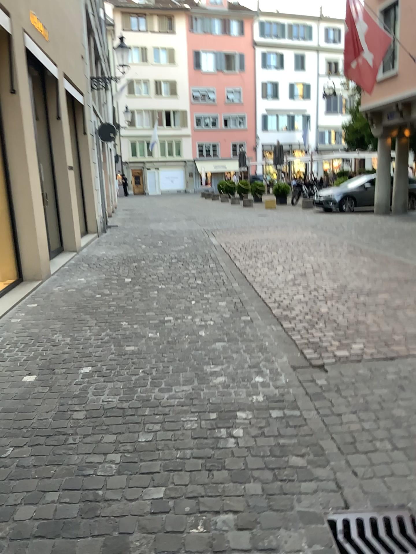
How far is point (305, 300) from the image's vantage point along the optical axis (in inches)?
190

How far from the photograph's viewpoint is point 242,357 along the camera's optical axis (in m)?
3.60

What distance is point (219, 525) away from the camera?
1814mm

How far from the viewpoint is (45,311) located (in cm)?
493

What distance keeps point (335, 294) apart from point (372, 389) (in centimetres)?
207

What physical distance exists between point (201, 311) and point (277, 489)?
2780 mm

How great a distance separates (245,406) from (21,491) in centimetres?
130

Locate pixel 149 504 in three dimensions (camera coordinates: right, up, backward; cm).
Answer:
(-24, -98, -195)

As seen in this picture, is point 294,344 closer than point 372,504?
No

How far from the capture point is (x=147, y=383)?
10.3 feet

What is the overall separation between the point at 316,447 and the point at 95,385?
1535 mm

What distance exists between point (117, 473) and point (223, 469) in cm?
50

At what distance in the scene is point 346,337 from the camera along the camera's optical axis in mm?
3967

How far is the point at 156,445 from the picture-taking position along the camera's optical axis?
238 centimetres

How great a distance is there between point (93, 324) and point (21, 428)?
1.93 metres

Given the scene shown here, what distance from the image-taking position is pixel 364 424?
2.54 m

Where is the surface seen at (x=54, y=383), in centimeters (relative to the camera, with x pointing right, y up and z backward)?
(-105, -77, -318)

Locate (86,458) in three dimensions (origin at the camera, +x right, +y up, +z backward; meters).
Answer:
(-0.59, -0.93, -2.28)

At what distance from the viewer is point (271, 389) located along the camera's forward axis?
3.02 m
